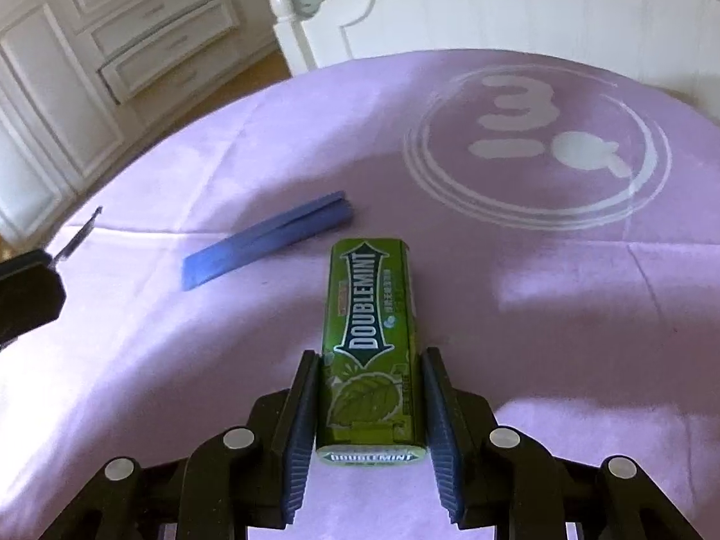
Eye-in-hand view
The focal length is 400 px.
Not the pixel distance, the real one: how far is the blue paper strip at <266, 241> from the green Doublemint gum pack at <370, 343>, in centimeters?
9.3 cm
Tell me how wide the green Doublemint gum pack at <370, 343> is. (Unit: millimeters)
29 mm
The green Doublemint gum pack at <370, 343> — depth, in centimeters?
11.5 cm
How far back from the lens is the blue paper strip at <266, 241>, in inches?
7.3 in
